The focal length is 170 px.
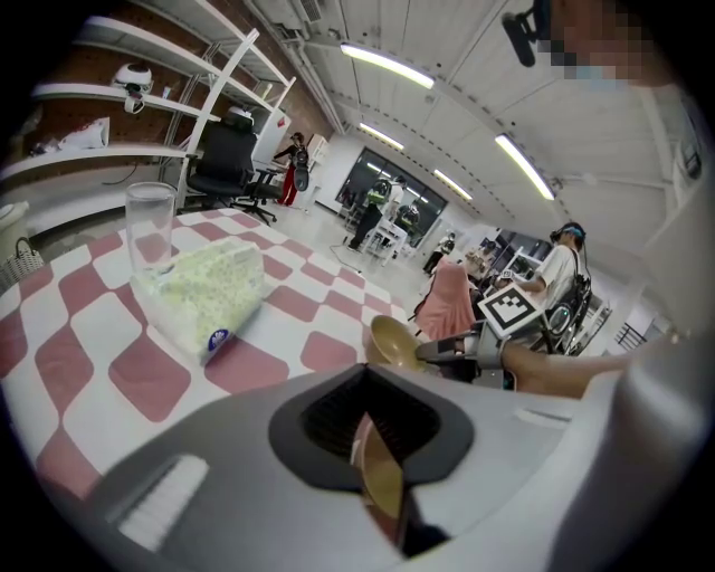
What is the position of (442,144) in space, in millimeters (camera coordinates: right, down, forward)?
(1767, -2974, 2767)

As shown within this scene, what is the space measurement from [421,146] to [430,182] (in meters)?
1.59

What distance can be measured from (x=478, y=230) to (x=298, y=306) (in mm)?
6472

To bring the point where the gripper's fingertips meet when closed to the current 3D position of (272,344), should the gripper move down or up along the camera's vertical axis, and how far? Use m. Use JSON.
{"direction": "down", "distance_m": 0.026}

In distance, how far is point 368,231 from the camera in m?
2.92

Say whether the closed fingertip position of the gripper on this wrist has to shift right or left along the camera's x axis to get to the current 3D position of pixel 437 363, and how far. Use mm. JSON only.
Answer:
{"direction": "right", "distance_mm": 114}

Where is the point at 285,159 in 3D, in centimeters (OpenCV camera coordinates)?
(-178.6, -298.5, 329.2)

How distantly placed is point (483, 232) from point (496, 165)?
10.426 feet

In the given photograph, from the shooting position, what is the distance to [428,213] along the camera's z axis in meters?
5.00

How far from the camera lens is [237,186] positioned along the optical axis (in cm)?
129.1

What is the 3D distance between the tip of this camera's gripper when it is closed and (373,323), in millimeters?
180

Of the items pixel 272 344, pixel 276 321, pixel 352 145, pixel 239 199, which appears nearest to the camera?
pixel 272 344

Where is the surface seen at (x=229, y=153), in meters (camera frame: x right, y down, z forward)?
(-1.318, -1.317, 1.184)

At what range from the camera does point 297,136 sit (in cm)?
262.3

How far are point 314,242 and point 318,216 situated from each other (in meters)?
1.99

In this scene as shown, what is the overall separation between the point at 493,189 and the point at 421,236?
100.38 inches

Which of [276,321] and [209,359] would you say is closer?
[209,359]

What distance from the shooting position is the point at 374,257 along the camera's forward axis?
348.7cm

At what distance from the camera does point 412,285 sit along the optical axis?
3311 millimetres

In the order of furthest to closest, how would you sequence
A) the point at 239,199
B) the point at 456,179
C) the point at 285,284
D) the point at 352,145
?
the point at 352,145
the point at 456,179
the point at 239,199
the point at 285,284

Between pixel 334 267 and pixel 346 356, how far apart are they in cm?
28.4

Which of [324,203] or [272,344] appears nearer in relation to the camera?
[272,344]

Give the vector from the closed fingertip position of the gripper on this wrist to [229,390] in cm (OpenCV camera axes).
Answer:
(-13.9, 5.4, 1.7)

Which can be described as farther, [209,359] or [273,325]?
[273,325]

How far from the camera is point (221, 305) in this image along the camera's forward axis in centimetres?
14.1

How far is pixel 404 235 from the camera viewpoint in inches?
116.69

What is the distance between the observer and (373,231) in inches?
118.70
